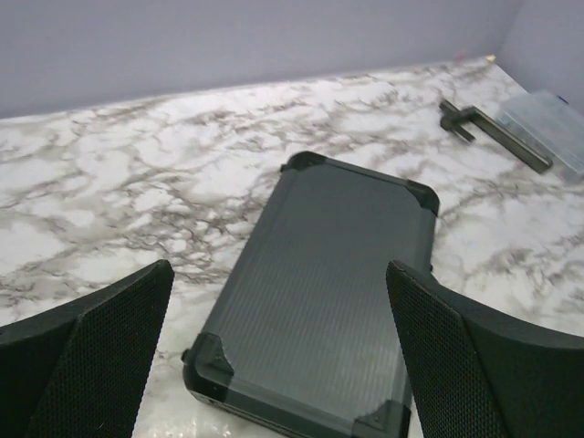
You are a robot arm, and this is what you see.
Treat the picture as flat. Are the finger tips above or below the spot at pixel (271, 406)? above
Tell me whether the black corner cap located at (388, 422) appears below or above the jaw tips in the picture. below
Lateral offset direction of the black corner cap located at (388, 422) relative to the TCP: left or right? right
